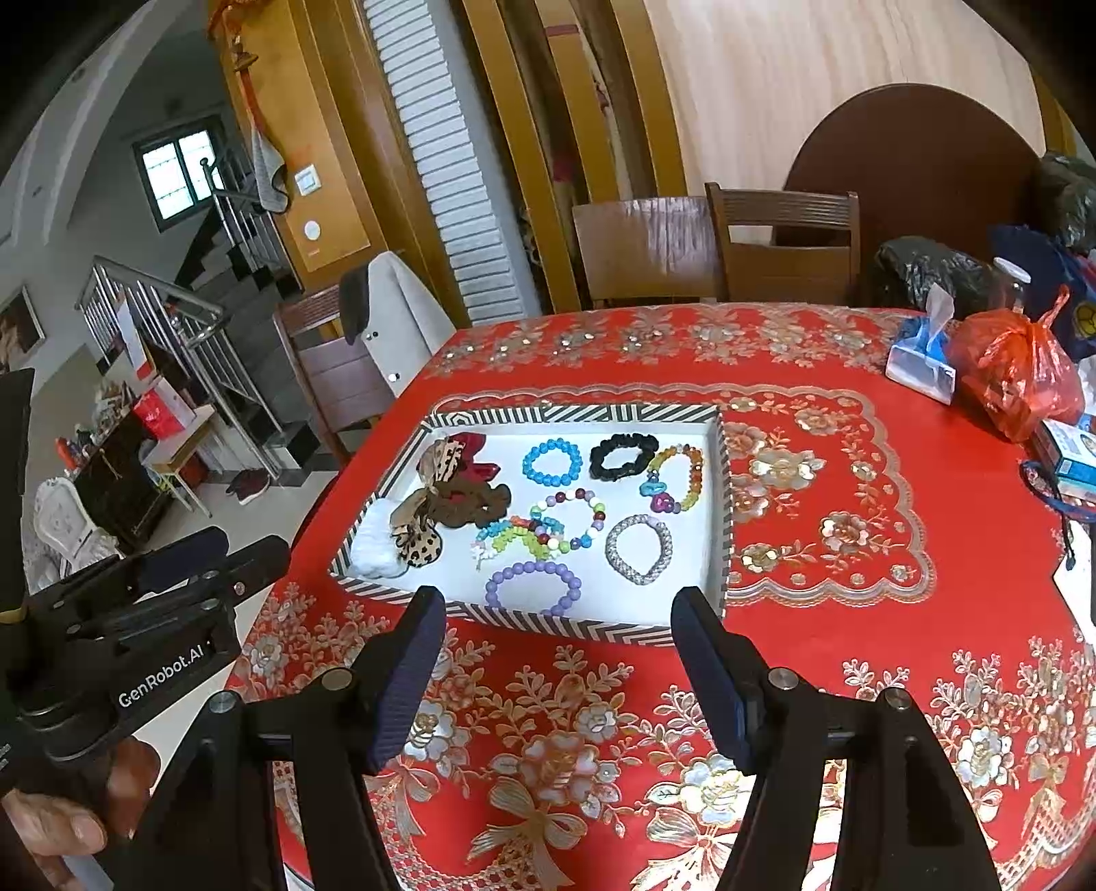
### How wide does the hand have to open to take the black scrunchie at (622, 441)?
Around 62 millimeters

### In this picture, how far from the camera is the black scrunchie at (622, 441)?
Around 404 millimeters

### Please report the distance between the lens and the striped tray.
Around 399 millimeters

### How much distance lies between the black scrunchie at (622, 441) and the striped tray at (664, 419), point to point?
Around 47 millimeters

